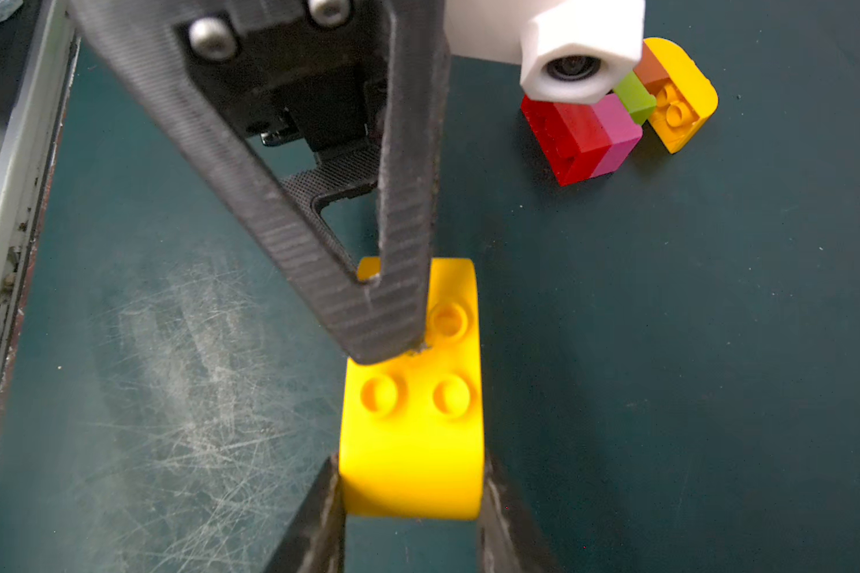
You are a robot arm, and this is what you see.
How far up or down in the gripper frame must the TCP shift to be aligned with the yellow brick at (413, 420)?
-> up 2 centimeters
